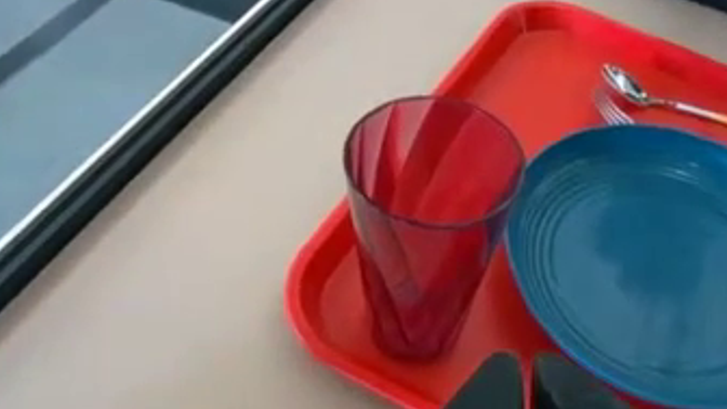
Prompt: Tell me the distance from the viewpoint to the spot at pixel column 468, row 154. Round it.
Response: The spot at pixel column 468, row 154 sits about 39 cm away.

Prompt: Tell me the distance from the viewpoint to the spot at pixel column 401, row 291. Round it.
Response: The spot at pixel column 401, row 291 sits about 38 cm away.

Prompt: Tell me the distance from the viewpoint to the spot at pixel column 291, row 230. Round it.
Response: The spot at pixel column 291, row 230 sits about 53 cm away.

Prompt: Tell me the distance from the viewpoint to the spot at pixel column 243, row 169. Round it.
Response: The spot at pixel column 243, row 169 sits about 57 cm away.

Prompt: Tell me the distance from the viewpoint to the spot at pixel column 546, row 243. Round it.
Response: The spot at pixel column 546, row 243 sits about 50 cm away.

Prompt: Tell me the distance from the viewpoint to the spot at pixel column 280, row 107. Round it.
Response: The spot at pixel column 280, row 107 sits about 62 cm away.

